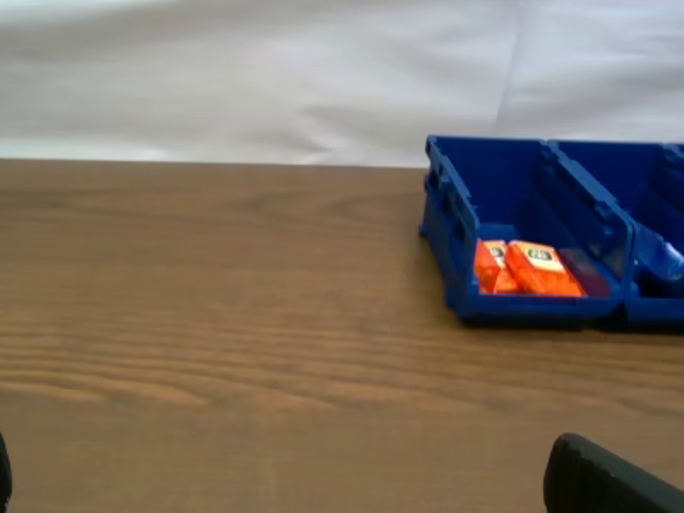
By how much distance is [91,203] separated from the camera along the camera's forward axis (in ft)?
1.632

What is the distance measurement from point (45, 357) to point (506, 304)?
29.6 cm

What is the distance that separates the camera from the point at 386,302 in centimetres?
41.1

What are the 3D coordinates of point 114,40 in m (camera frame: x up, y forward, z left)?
(0.214, 0.523, 0.225)

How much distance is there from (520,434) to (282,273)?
0.655 feet

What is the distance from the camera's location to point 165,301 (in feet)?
1.261

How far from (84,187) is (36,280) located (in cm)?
16.1

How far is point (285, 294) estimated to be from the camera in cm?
40.7

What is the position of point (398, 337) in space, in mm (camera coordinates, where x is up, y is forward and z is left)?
(-54, 380, -36)

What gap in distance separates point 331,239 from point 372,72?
189mm

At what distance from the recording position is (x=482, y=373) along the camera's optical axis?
1.177ft

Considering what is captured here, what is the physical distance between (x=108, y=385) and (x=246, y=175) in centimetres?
30.7

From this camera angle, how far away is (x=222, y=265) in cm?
43.0

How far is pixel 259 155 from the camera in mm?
595

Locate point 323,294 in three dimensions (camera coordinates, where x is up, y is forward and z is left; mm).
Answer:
(-28, 412, 15)

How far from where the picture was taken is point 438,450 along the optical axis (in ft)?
0.994

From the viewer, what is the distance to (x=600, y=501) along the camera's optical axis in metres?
0.082

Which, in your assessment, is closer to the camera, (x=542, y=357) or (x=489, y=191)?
(x=542, y=357)

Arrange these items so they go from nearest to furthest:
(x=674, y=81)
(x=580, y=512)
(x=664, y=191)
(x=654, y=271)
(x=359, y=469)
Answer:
(x=580, y=512) < (x=359, y=469) < (x=654, y=271) < (x=664, y=191) < (x=674, y=81)

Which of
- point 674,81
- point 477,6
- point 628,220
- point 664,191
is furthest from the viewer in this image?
point 674,81

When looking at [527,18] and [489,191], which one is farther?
[527,18]

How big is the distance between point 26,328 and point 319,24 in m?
0.378
